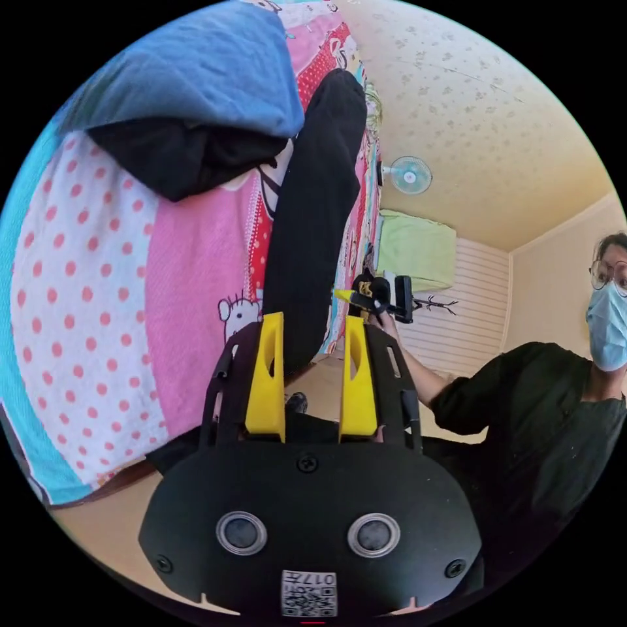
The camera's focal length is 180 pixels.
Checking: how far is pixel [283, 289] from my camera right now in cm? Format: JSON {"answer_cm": 32.4}
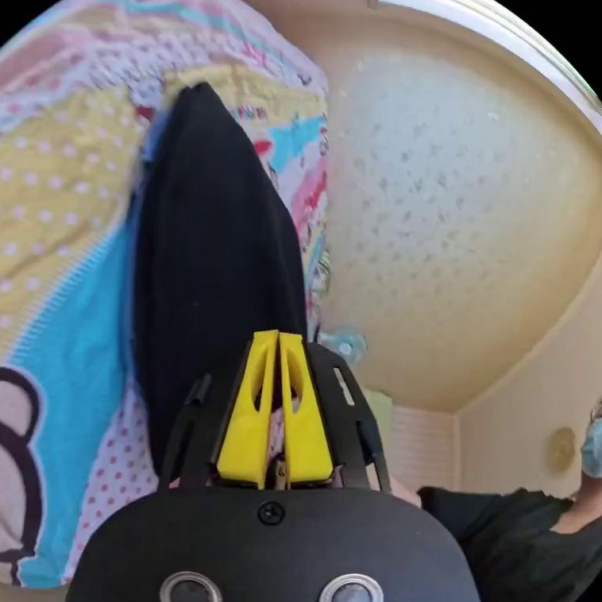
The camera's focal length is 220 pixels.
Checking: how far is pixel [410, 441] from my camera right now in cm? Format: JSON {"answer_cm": 284.6}
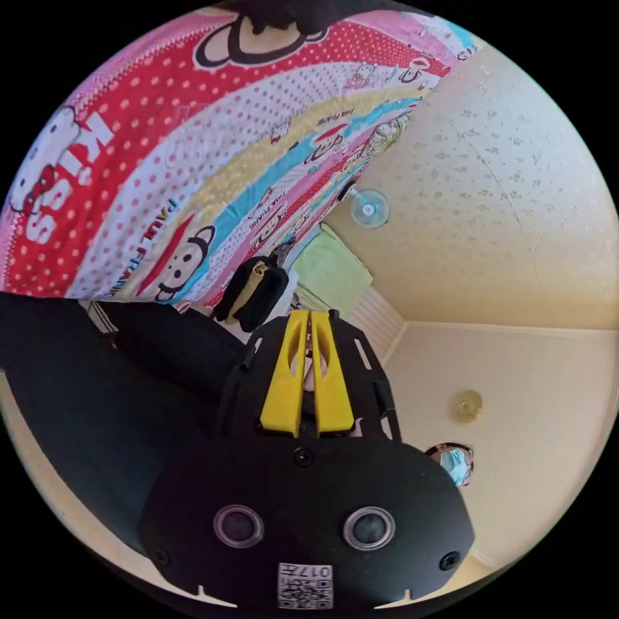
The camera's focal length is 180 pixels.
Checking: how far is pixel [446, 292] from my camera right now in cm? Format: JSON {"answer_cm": 212.0}
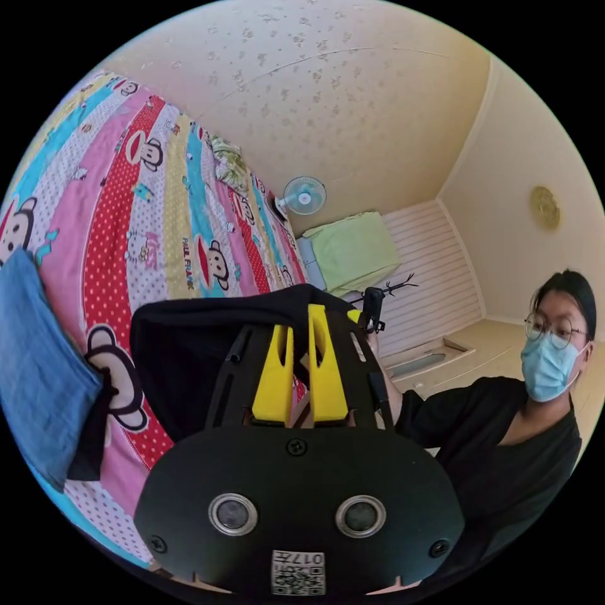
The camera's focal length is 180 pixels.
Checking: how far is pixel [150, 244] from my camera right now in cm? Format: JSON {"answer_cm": 36.2}
